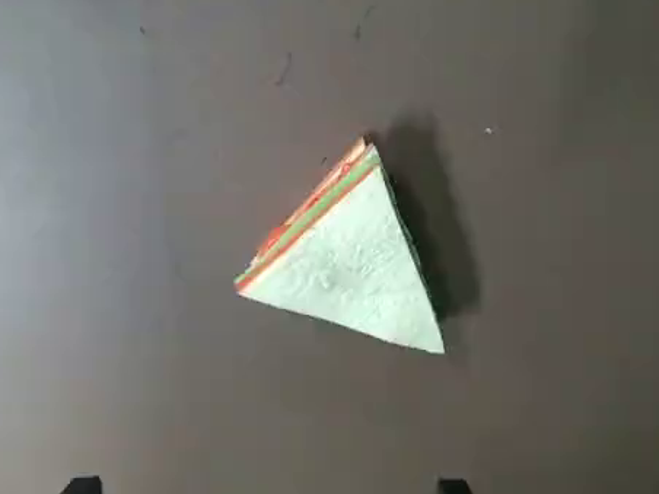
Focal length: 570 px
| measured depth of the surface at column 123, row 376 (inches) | 16.7 |
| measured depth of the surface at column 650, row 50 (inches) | 13.8 |
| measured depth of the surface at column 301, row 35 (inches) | 13.3 |
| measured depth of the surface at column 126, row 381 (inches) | 16.8 |
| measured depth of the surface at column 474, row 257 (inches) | 15.8 |
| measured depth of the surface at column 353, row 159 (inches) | 13.9 |
